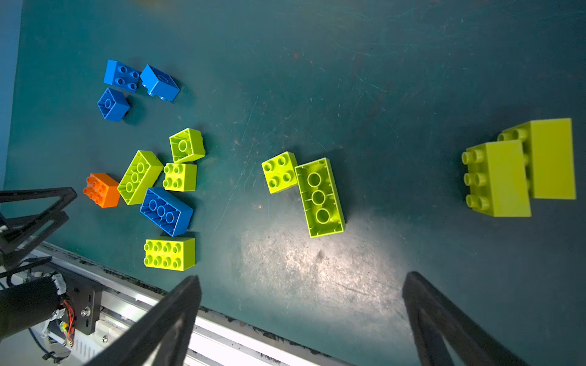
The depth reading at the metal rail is 238 mm.
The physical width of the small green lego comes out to 31 mm.
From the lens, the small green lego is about 207 mm away.
